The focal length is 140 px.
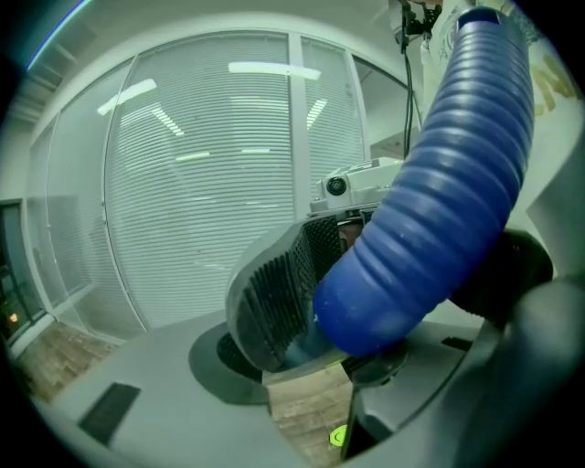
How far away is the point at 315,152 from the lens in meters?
0.74

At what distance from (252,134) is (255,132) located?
1.9cm

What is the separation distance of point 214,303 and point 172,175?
79.2cm

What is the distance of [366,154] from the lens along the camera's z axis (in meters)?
0.82

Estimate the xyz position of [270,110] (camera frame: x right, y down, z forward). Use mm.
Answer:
(-147, -703, 628)

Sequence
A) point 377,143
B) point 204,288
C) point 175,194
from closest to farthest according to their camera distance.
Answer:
point 175,194
point 204,288
point 377,143

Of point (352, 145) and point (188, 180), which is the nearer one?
point (188, 180)

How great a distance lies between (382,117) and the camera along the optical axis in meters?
1.82

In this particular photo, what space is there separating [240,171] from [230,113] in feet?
1.16

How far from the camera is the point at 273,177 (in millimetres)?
717

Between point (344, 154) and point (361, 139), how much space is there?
20.6 cm

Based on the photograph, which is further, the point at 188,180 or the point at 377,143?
the point at 377,143

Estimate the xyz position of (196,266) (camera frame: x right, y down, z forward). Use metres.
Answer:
(-0.574, 0.195, 0.690)

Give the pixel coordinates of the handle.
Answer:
(430,201)

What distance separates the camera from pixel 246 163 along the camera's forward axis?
2.179 feet

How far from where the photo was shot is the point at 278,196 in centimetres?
74.2

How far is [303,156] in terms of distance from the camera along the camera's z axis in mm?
727

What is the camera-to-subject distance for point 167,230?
61.1 centimetres
